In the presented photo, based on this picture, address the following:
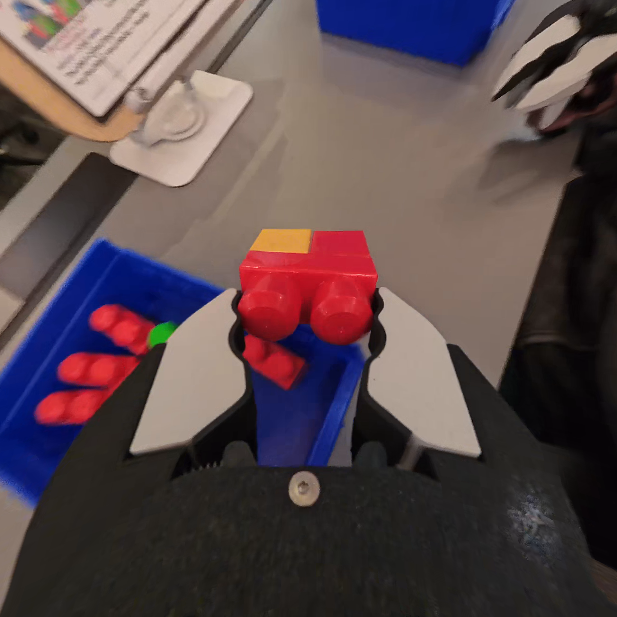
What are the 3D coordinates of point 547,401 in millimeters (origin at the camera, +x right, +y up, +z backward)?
(331, -129, -359)

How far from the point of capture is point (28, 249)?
15.61 inches

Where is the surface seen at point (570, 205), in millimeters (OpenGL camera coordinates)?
(406, 160, -401)

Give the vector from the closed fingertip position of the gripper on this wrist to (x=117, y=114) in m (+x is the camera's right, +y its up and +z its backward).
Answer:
(-0.199, 0.194, -0.128)

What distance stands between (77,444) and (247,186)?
394 mm

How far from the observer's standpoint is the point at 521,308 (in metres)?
0.30

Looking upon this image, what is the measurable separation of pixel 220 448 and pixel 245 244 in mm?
327

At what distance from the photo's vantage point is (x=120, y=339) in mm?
253

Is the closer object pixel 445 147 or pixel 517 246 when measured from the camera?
pixel 517 246

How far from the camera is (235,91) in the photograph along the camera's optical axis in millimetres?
440

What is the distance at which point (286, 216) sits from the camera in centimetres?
36.7

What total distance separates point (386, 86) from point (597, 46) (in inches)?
9.91

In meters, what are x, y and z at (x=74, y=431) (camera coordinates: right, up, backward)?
(-0.252, -0.132, -0.279)

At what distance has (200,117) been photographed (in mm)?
426

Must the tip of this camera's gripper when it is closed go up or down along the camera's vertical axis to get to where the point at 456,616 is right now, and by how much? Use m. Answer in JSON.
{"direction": "down", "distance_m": 0.052}

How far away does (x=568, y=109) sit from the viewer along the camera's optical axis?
0.990ft

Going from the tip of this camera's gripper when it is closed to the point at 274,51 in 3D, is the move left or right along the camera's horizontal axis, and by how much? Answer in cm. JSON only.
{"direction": "left", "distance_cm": 6.0}

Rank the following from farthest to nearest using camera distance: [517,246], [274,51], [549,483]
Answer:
[274,51]
[517,246]
[549,483]

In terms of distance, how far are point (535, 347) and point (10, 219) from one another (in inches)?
32.28

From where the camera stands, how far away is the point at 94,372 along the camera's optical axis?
0.807 ft

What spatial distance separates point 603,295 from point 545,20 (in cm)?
30.9

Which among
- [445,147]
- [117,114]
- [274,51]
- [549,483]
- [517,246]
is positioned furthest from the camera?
[274,51]

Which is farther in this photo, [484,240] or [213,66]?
[213,66]

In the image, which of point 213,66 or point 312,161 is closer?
point 312,161

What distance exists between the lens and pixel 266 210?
373 millimetres

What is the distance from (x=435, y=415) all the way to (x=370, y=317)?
50mm

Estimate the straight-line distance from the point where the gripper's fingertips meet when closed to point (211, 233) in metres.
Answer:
0.28
